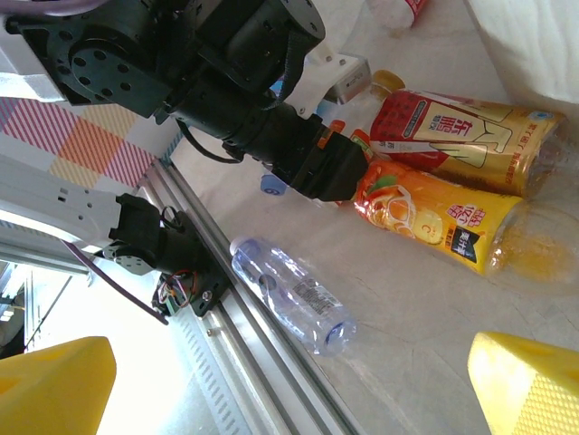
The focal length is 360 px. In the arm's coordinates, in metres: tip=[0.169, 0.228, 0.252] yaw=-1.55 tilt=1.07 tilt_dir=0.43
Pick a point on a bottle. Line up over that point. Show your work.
Bottle: at (304, 307)
Where the gripper would land: (482, 382)
Error right in the image ≈ -0.127 m
Error up in the image ≈ 0.066 m
Image right, in the arm's axes = (cos(yaw), sin(yaw)) = (cos(-1.55), sin(-1.55)) = (0.021, -1.000)
Image up, in the arm's axes = (-sin(yaw), cos(yaw)) = (1.000, 0.021)
Move = error right × image right + error up × image up = -0.127 × (0.021, -1.000) + 0.066 × (1.000, 0.021) = (0.063, 0.128) m
Goal = tip + move = (0.169, 0.228) + (0.063, 0.128) = (0.232, 0.356) m
Length of the move = √(0.063² + 0.128²) = 0.143 m
Lined up already (within 0.02 m)? 0.143 ≥ 0.02, so no
